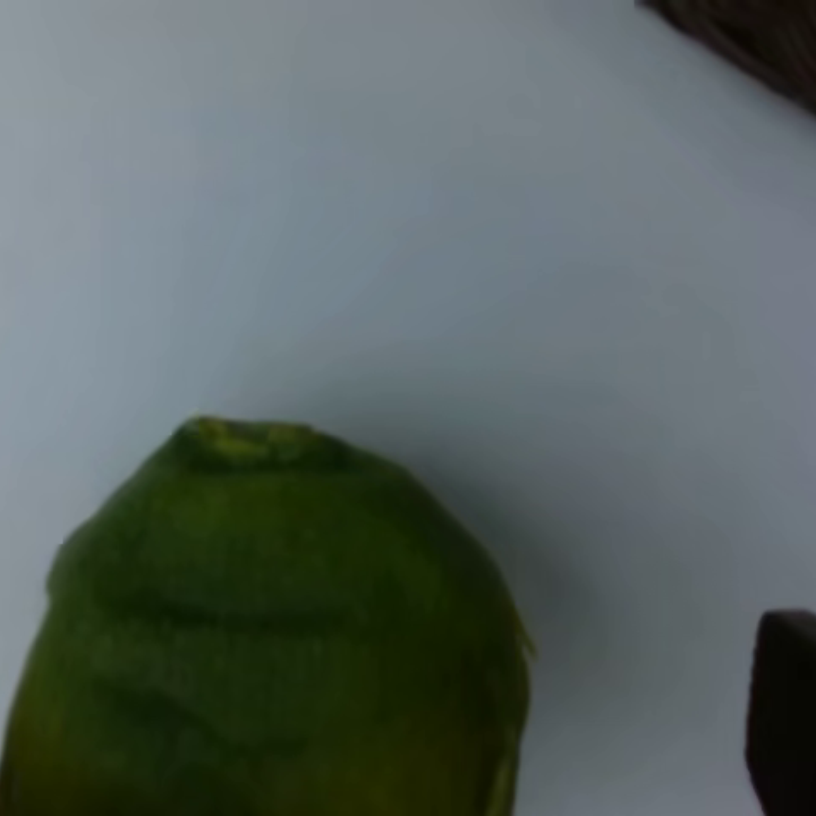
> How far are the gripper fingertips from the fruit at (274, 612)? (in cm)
About 1.9 cm.
